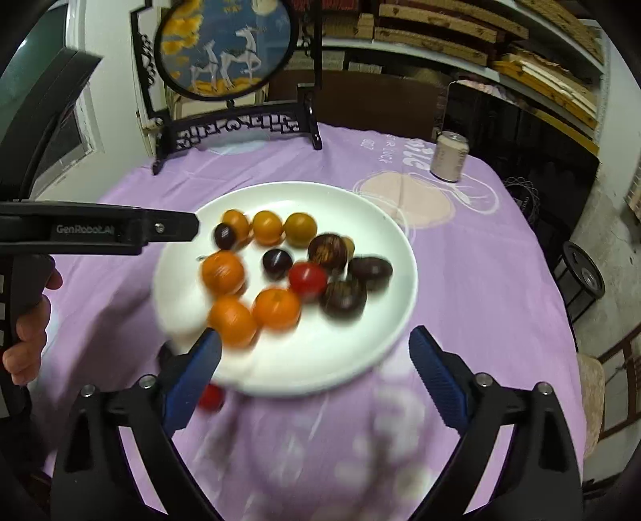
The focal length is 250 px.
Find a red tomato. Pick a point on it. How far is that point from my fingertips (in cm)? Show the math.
Where the fingertips would meet: pixel (319, 329), depth ~ 12.9 cm
Red tomato: pixel (307, 279), depth ~ 19.6 cm
Ahead = object depth - fingertip depth = 19.6 - 12.9 = 6.7 cm
Right of the fingertips ~ -0.9 cm
Down from the fingertips ~ -2.3 cm
Distance = sqrt(ahead**2 + right**2 + down**2) = sqrt(6.7**2 + (-0.9)**2 + (-2.3)**2) = 7.1 cm
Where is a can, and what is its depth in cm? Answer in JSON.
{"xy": [449, 156], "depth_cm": 37.8}
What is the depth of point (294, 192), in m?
0.313
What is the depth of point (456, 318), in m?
0.213
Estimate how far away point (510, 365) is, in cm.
17.0
